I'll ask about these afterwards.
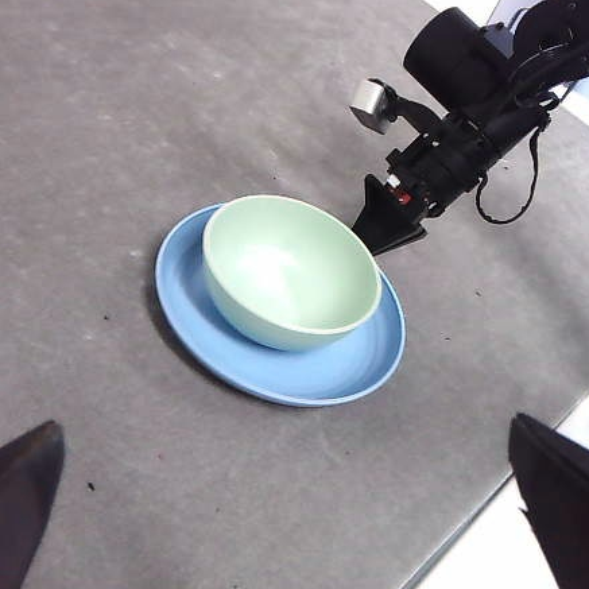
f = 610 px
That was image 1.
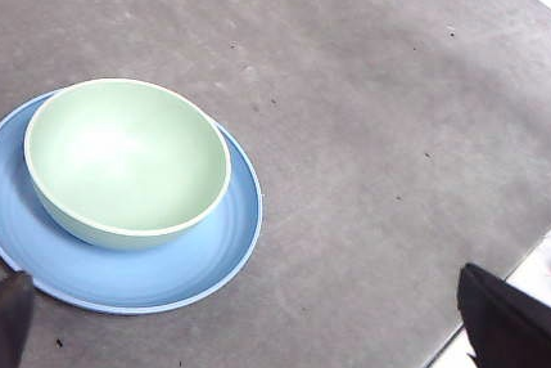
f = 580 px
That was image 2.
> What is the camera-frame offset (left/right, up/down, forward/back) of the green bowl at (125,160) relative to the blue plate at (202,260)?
Left: 0.062 m / up: 0.071 m / forward: 0.034 m.
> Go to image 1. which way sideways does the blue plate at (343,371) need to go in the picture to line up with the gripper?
Left.
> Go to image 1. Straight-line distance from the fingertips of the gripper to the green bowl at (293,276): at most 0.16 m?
No.
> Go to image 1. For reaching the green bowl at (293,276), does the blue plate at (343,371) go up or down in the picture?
Up.
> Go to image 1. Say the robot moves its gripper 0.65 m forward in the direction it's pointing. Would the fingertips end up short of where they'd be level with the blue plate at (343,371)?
No.
